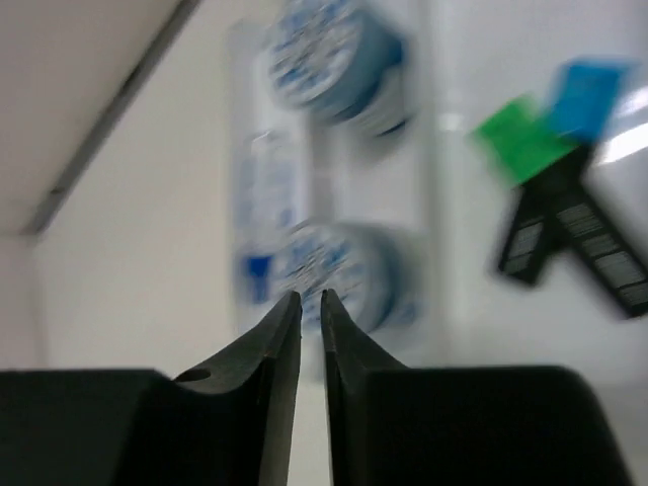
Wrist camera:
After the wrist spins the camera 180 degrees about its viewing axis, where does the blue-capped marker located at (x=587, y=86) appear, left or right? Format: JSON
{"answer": "left"}
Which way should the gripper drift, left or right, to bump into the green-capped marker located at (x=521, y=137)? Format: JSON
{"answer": "right"}
